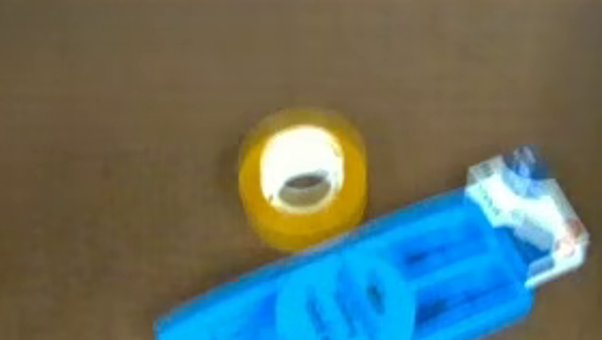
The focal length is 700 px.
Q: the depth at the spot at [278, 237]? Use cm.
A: Somewhere near 30 cm.
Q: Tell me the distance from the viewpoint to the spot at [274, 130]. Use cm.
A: It's 33 cm away.
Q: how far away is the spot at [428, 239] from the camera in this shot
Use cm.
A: The spot at [428, 239] sits about 28 cm away.
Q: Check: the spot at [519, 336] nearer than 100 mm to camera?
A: Nope.
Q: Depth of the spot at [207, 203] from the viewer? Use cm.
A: Its depth is about 33 cm.
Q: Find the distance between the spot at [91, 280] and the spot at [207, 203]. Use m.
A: That's roughly 0.06 m.
